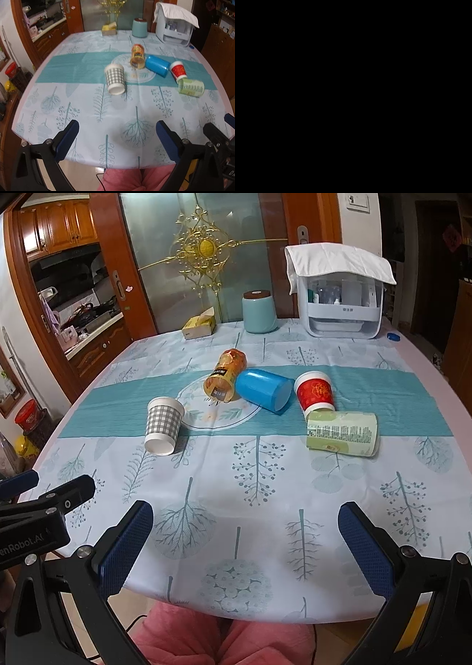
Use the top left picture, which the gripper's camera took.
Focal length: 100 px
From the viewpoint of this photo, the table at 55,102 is 33.5 cm away.
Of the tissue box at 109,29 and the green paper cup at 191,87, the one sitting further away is the tissue box.
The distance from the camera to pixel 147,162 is 22.4 cm.
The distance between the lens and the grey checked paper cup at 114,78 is 31.7 cm.
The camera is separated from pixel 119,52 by 51.0 cm.
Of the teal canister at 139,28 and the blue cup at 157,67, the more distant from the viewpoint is the teal canister.
